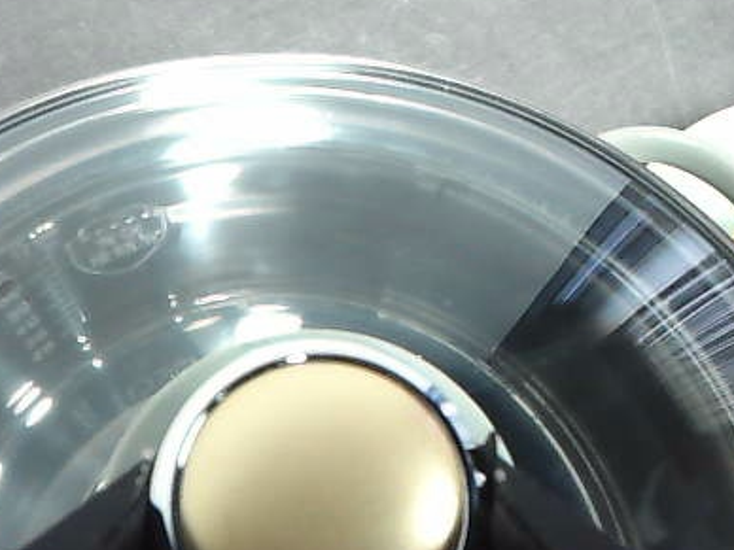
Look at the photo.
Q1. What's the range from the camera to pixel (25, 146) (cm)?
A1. Its depth is about 20.1 cm.

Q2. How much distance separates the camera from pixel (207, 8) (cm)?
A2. It's 40.6 cm away.

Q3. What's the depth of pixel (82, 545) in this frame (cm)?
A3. Estimated at 9.6 cm.

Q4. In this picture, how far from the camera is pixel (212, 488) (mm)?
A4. That's 102 mm.

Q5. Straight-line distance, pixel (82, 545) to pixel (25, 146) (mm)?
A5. They're about 131 mm apart.

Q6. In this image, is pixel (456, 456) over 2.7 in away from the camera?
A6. Yes.

